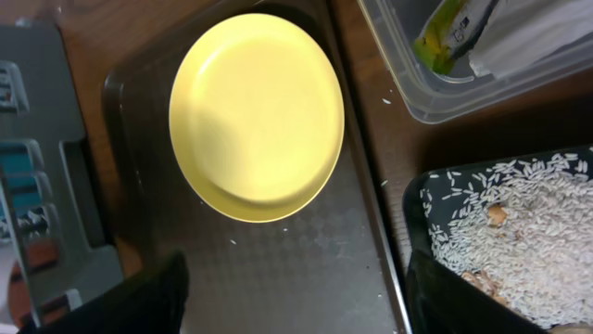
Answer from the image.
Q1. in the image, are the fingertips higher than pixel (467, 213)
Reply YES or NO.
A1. NO.

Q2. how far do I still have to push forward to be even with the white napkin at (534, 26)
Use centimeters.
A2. That'd be 10.5 cm.

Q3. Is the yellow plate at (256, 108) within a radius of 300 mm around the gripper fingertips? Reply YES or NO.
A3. YES.

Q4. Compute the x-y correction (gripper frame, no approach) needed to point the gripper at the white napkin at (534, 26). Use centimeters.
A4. You'd move 12.8 cm to the right and 7.3 cm up.

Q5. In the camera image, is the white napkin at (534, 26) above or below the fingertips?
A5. The white napkin at (534, 26) appears above the fingertips in the camera image.

